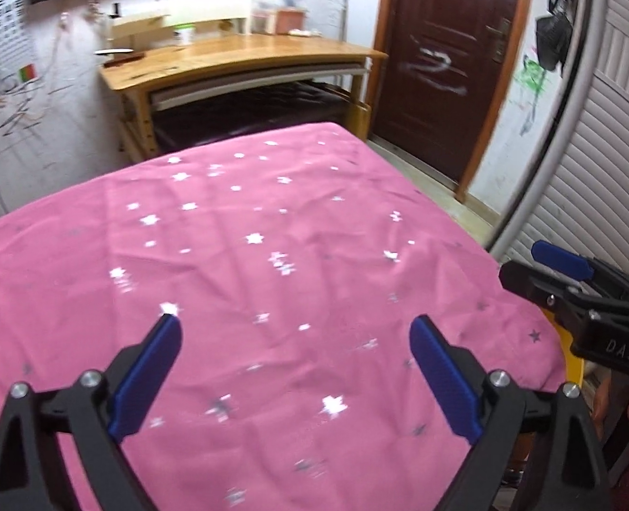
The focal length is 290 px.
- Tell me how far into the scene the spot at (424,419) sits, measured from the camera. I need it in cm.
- 14.4cm
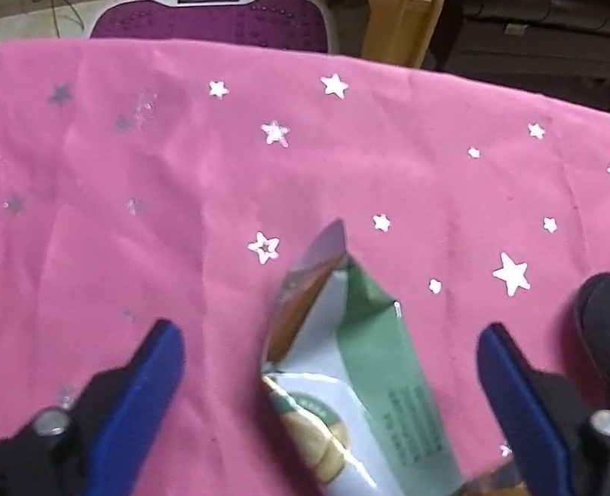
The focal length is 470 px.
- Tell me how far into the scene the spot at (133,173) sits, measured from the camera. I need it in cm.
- 15.3cm
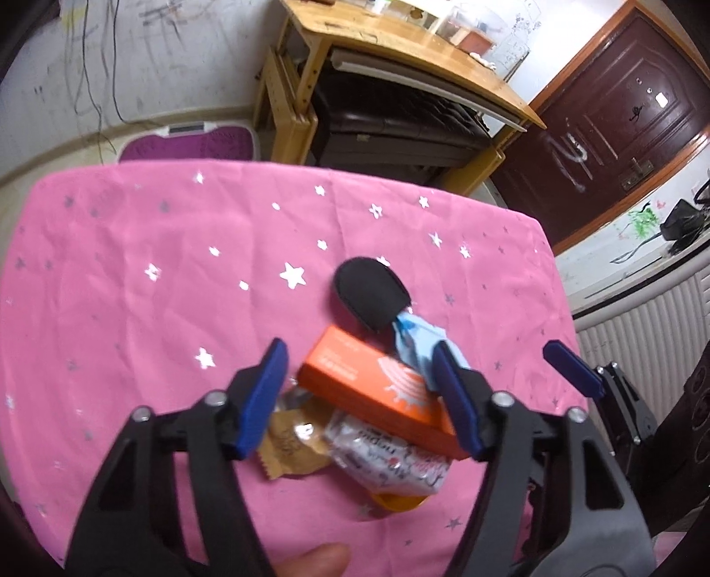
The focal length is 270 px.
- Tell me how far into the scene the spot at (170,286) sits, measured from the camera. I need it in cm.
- 12.5cm
